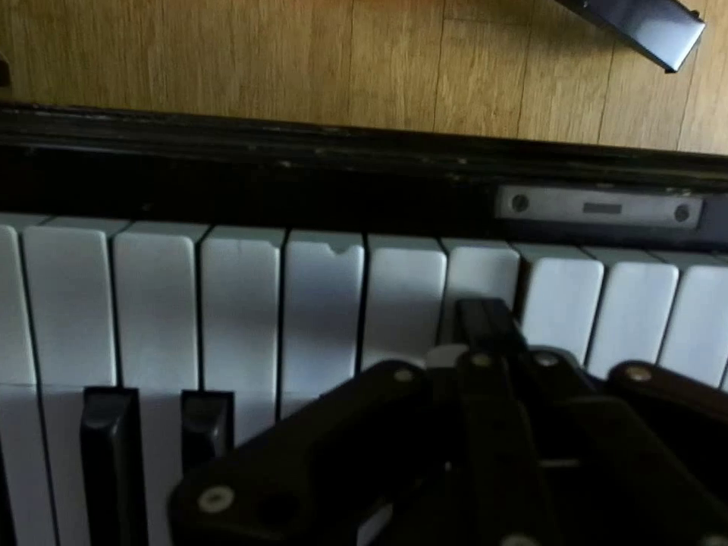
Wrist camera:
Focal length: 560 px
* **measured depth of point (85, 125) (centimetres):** 18.4
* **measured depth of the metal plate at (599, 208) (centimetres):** 17.9
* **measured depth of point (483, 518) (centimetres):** 7.2
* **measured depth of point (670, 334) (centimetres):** 17.2
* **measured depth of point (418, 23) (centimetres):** 83.8
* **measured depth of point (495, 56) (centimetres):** 85.9
